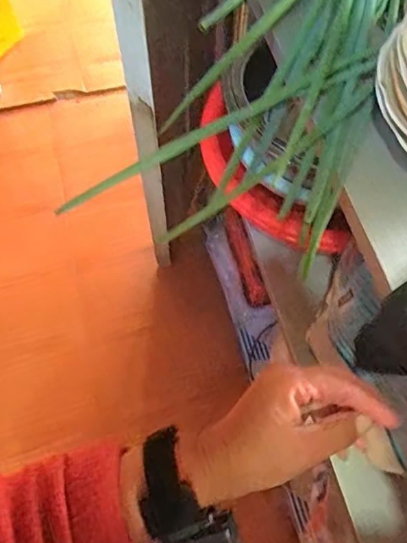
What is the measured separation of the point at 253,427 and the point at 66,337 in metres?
1.012

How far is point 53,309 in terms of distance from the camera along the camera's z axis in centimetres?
128.3

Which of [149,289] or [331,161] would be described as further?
[149,289]

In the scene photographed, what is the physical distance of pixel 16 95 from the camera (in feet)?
4.876

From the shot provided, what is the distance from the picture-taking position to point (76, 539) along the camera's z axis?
1.025 feet

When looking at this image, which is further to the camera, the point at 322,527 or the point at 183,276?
the point at 183,276

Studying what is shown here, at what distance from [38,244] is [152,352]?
0.435m

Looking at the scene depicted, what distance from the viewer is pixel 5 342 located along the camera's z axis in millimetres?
1249

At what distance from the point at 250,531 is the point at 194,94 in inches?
35.62

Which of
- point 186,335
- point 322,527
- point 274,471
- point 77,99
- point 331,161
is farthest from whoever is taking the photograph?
point 77,99

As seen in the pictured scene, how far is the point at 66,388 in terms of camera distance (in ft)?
4.046

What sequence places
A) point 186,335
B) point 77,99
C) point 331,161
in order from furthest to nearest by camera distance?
point 77,99, point 186,335, point 331,161

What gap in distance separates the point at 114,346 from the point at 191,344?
0.194m

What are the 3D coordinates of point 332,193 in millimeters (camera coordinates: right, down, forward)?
(109, -66, 399)

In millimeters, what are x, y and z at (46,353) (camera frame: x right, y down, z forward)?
(-392, 203, 1243)

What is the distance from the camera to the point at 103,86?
5.127ft

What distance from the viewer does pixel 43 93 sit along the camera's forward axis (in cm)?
152.1

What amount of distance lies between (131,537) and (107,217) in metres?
1.067

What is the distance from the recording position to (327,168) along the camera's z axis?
1.336ft

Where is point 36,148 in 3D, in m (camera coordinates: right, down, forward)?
(-0.502, -0.369, 1.426)

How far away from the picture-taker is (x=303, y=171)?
0.426 meters

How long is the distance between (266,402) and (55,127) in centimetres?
132.7

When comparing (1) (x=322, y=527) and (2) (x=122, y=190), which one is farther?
(2) (x=122, y=190)
